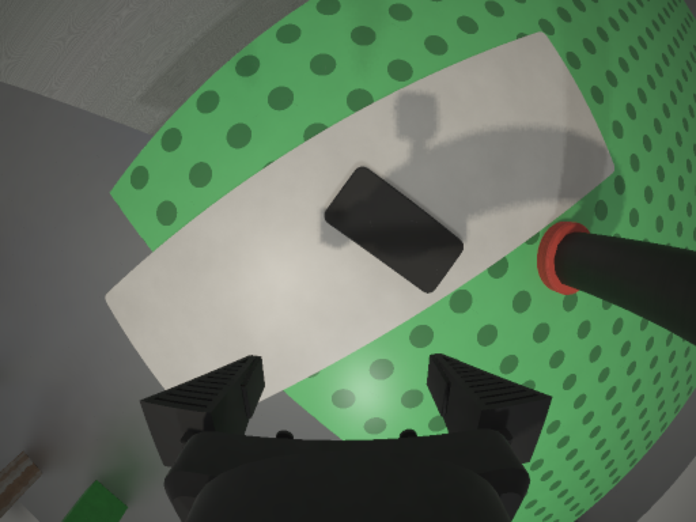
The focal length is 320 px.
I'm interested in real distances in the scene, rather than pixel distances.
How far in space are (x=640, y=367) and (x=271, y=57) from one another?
753 mm

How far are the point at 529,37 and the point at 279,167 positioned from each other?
365mm

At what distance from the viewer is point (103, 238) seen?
946mm

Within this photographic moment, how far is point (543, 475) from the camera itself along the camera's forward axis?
1.301 feet

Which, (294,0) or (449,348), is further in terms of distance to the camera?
(294,0)

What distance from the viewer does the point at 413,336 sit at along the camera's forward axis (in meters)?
0.342

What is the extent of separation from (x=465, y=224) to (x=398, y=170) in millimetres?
93

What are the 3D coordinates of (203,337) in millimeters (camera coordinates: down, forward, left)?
(89, 333, 169)

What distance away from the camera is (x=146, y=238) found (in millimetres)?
316

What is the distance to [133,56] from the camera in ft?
1.227

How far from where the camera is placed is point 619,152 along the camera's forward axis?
0.317 meters

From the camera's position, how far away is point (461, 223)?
12.74 inches

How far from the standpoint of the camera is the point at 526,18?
0.286 metres

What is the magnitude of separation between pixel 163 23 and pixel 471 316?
653 mm

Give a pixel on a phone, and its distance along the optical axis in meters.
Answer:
(394, 230), 0.314 meters

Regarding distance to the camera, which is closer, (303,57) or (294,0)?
(303,57)

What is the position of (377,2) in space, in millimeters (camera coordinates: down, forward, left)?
(-305, 283, -34)

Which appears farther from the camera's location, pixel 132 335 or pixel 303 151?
pixel 132 335
